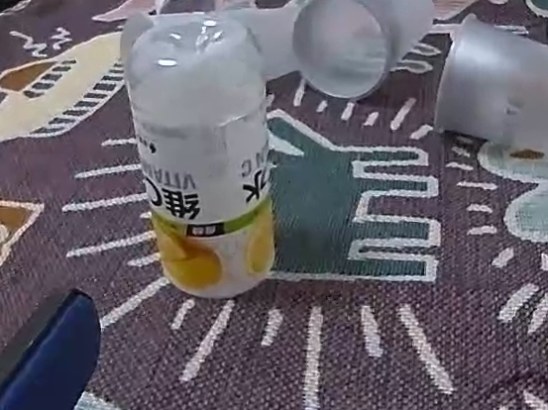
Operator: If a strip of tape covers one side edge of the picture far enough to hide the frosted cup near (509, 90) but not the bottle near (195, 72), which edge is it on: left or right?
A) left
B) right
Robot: B
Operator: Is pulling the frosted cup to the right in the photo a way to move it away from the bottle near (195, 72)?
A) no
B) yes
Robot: B
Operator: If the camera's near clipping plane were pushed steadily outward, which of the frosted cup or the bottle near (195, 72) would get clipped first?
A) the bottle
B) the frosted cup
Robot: A
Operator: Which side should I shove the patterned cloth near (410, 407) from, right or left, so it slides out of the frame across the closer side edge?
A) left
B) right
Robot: A
